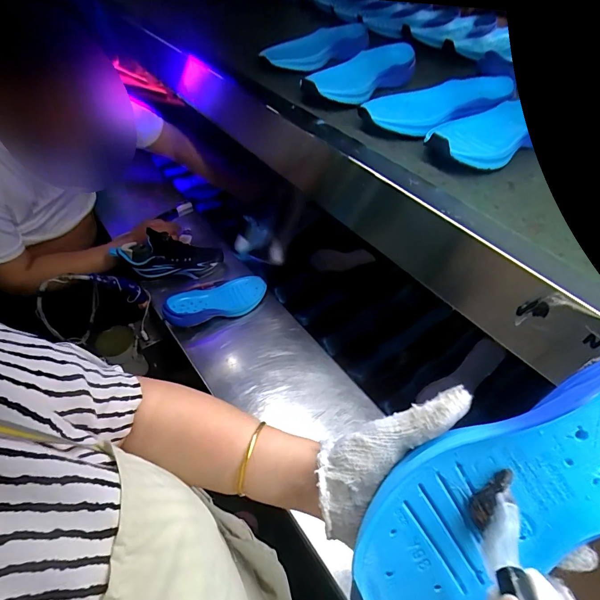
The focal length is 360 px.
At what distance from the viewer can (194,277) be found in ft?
2.755

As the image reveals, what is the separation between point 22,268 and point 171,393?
62.6 cm

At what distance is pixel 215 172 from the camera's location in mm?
1061

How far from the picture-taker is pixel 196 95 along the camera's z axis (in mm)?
1009

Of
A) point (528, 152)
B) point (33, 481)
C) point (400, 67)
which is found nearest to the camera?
point (33, 481)

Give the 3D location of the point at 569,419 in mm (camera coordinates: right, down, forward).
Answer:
(167, 74, 221)

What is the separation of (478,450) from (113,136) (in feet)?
3.733

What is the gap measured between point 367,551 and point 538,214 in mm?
367

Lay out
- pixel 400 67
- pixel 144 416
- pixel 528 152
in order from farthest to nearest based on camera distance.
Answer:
pixel 400 67
pixel 528 152
pixel 144 416

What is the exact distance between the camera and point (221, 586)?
21.6 cm

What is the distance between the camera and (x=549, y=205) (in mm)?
399

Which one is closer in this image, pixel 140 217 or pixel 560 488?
pixel 560 488

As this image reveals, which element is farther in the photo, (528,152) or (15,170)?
(15,170)

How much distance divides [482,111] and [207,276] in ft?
2.047

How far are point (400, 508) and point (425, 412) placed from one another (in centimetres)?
6.5

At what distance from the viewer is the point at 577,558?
0.219m

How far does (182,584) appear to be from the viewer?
0.192 meters

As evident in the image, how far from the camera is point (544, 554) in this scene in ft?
0.696

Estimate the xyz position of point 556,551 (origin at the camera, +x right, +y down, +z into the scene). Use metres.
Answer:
(0.151, 0.147, 0.210)

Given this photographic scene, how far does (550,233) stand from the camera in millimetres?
366

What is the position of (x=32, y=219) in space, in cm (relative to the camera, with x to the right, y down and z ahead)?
(-55.4, -16.8, 74.1)

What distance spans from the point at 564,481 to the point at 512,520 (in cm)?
4.7
